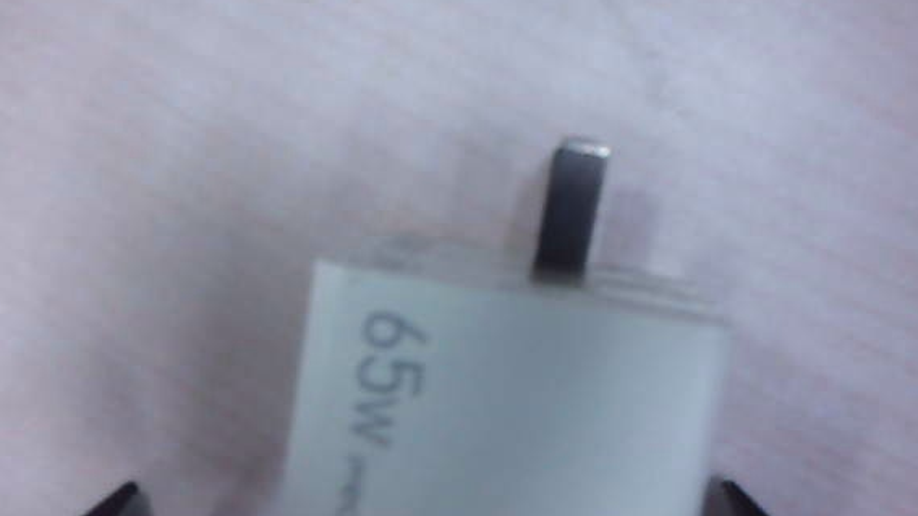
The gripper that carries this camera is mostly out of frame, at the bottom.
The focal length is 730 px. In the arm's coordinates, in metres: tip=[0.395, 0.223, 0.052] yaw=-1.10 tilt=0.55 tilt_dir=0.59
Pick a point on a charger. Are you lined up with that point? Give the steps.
Charger: at (509, 437)
Where the gripper would land: (431, 494)
Error right in the image ≈ 0.012 m
Error up in the image ≈ 0.016 m
Image right, in the arm's axes = (cos(yaw), sin(yaw)) = (cos(-1.10), sin(-1.10)) = (0.454, -0.891)
Image up, in the arm's axes = (-sin(yaw), cos(yaw)) = (0.891, 0.454)
Move = error right × image right + error up × image up = 0.012 × (0.454, -0.891) + 0.016 × (0.891, 0.454) = (0.020, -0.003) m
New position = tip + move = (0.395, 0.223) + (0.020, -0.003) = (0.415, 0.220) m
Distance to move = √(0.020² + (-0.003)²) = 0.02022 m
Lined up (within 0.02 m)? 0.02022 ≥ 0.02, so no
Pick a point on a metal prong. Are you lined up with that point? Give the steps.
Metal prong: at (572, 204)
Where the gripper would land: (431, 494)
Error right in the image ≈ 0.018 m
Error up in the image ≈ 0.038 m
Image right, in the arm's axes = (cos(yaw), sin(yaw)) = (cos(-1.10), sin(-1.10)) = (0.454, -0.891)
Image up, in the arm's axes = (-sin(yaw), cos(yaw)) = (0.891, 0.454)
Move = error right × image right + error up × image up = 0.018 × (0.454, -0.891) + 0.038 × (0.891, 0.454) = (0.042, 0.001) m
New position = tip + move = (0.395, 0.223) + (0.042, 0.001) = (0.437, 0.224) m
Distance to move = √(0.042² + 0.001²) = 0.042 m
Lined up (within 0.02 m)? 0.042 ≥ 0.02, so no
